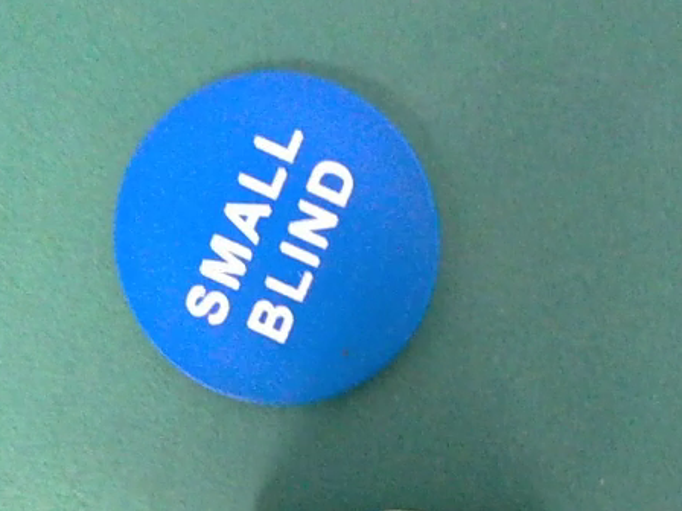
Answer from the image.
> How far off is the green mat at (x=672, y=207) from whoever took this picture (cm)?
8.9 cm
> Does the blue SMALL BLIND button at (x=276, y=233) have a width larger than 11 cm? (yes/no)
No
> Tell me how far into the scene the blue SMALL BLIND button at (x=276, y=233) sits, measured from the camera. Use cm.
8.7 cm
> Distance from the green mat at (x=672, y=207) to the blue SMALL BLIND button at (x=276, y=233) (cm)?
5.9 cm
